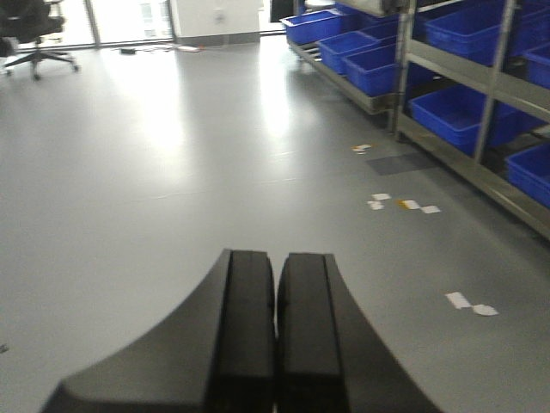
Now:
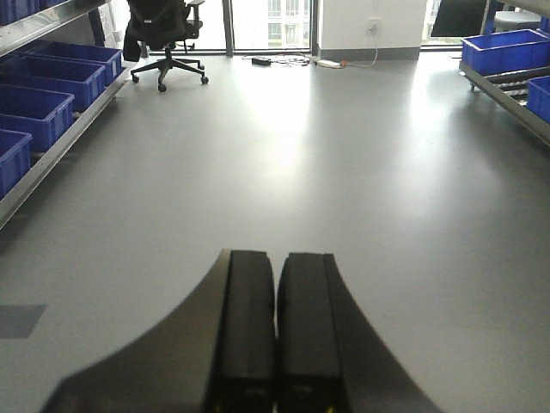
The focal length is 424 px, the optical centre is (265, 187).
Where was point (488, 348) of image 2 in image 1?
[382, 285]
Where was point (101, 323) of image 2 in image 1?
[33, 312]
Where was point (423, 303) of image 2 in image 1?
hidden
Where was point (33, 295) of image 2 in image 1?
out of view
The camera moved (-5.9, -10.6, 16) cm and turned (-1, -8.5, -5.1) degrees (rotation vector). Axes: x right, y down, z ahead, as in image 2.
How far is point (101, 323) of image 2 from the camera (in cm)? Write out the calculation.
Same point in image 1: (33, 312)
Lens distortion: small
Without the rotation = (33, 312) rotated by (1, 8.5, 5.1) degrees = (101, 279)
Disparity in y = 279 - 323 = -44 px
Pixels from centre = 279 - 187 = 92 px
Depth = (focal length * move down - pixels from centre * move ahead) / disparity = (424 * (-10.6) - 92 * 16) / (-44) = (-4494.4 - 1472) / (-44) = -5966.4 / (-44) = 135.6 cm
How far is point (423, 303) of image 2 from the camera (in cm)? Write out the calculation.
Same point in image 1: hidden, so can't triangulate
Estimated depth ~ 138.4 cm
